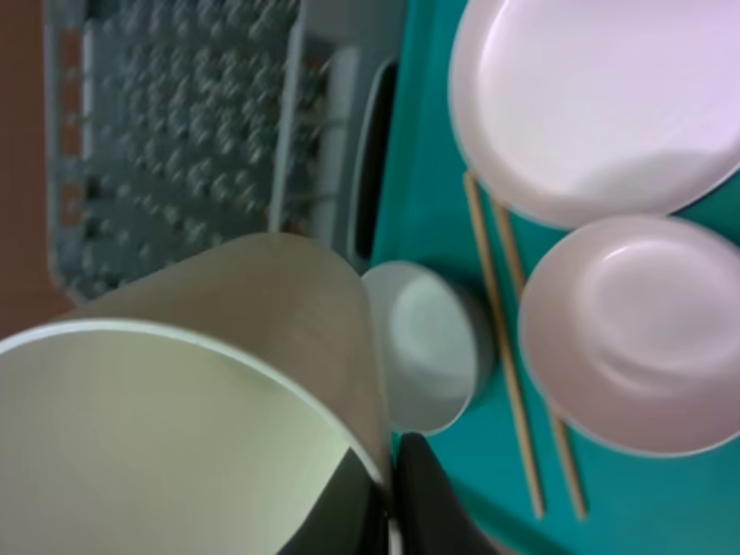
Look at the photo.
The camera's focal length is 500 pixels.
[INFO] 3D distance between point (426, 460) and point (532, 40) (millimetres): 296
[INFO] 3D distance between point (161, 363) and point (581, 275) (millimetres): 234
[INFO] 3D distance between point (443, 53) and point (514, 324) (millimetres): 196
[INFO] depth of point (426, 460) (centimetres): 7.9
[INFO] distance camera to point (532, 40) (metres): 0.301
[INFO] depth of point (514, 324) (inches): 13.2
